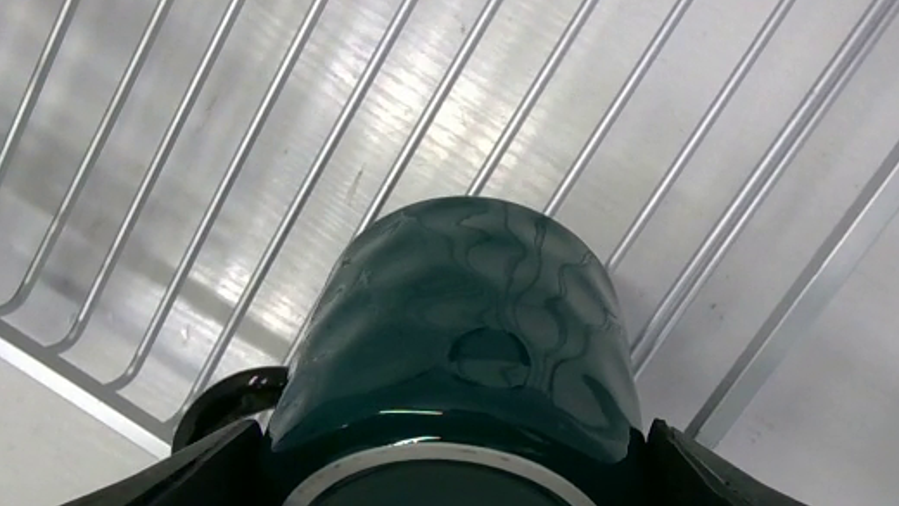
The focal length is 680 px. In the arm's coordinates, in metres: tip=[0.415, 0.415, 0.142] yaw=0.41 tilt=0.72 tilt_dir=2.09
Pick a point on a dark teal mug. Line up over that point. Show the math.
Dark teal mug: at (464, 411)
Going straight down, the gripper lands at: (452, 438)
Gap right in the image: about 0.008 m
Gap up in the image: about 0.015 m
Image right, in the arm's axes = (cos(yaw), sin(yaw)) = (cos(0.41), sin(0.41)) = (0.917, 0.399)
Image up, in the arm's axes = (-sin(yaw), cos(yaw)) = (-0.399, 0.917)
Move = gap right * image right + gap up * image up = 0.008 * (0.917, 0.399) + 0.015 * (-0.399, 0.917) = (0.001, 0.017) m
New position = tip + move = (0.415, 0.415) + (0.001, 0.017) = (0.416, 0.432) m
Length of the move = sqrt(0.001^2 + 0.017^2) = 0.017 m
Already lined up (within 0.02 m)? 0.017 < 0.02, so yes
